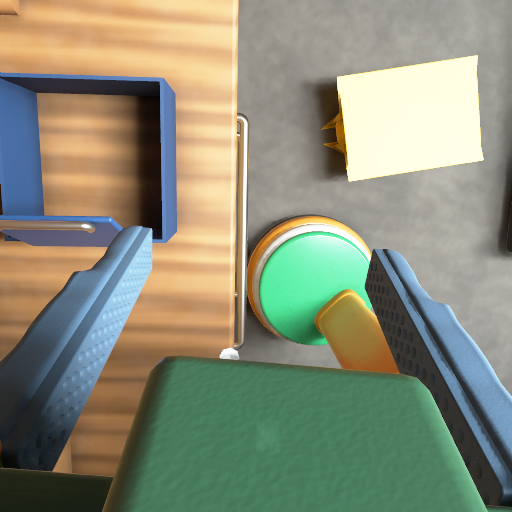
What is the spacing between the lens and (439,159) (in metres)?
1.30

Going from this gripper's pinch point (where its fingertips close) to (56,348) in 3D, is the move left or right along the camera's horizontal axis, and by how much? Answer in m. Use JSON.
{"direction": "left", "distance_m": 0.045}

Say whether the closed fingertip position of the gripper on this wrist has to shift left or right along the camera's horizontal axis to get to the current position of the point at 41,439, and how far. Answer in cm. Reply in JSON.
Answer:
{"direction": "left", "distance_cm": 4.1}

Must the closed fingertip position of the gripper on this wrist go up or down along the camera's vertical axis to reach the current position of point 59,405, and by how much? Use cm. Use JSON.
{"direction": "down", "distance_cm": 2.9}

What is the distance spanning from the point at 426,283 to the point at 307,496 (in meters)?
1.63

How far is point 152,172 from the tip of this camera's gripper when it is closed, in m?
0.47

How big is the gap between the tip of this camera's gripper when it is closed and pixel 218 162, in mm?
451

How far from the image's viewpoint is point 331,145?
4.763ft

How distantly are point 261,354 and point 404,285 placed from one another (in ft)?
4.84

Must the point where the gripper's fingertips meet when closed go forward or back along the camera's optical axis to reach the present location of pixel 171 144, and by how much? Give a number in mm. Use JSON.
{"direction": "forward", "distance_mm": 381}

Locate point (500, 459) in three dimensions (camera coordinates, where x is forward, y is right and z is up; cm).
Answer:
(8.2, 4.5, -3.7)

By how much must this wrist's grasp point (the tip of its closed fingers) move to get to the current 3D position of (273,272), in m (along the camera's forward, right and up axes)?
(1.150, 0.050, -0.048)

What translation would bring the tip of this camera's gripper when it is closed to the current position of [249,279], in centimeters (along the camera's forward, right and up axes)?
(124.6, -2.2, -7.3)

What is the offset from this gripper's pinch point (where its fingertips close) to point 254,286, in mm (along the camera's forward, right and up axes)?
(1200, -6, -92)

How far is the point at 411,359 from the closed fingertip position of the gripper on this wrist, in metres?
0.07

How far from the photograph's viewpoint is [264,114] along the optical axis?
142.8cm

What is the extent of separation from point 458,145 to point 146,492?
1.44 meters

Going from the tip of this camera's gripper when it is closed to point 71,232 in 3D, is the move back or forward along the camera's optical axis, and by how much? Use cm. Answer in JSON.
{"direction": "forward", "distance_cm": 26.6}

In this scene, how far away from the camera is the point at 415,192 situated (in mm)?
1497

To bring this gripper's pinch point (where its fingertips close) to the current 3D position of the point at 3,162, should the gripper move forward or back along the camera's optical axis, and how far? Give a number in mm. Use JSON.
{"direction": "forward", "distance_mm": 324}
